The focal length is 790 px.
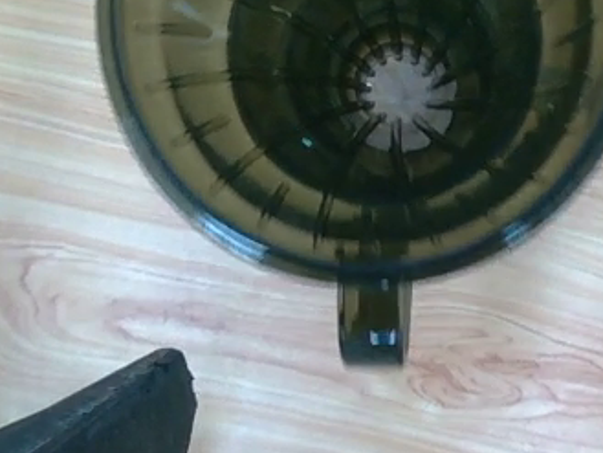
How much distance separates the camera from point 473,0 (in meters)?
0.192

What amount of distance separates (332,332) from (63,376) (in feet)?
0.379

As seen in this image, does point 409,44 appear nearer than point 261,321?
Yes

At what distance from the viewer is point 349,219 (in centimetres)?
16.2

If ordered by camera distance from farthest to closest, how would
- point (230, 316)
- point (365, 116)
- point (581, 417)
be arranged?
point (230, 316) → point (581, 417) → point (365, 116)

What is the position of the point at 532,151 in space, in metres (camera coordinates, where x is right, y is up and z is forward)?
(0.048, 0.016, 0.158)

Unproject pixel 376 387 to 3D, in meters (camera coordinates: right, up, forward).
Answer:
(0.032, -0.066, 0.320)

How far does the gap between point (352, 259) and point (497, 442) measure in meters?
0.192

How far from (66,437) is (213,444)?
0.781ft

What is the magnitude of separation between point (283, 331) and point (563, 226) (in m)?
0.122

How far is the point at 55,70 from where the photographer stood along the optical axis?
34.9 cm

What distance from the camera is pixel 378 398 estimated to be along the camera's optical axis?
0.320 metres

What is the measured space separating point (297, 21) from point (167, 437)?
10.9 cm

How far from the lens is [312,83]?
0.205 m

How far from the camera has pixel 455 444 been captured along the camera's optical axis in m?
0.314

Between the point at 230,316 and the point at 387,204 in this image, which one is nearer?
the point at 387,204

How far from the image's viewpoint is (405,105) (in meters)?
0.227

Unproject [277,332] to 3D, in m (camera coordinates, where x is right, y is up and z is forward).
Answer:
(-0.009, -0.044, 0.329)

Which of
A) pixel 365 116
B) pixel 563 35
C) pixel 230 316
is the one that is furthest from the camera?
pixel 230 316

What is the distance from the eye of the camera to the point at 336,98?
0.696 ft

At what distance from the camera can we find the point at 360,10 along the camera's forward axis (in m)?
0.211

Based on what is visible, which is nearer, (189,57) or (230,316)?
(189,57)

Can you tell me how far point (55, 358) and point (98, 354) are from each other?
0.018m
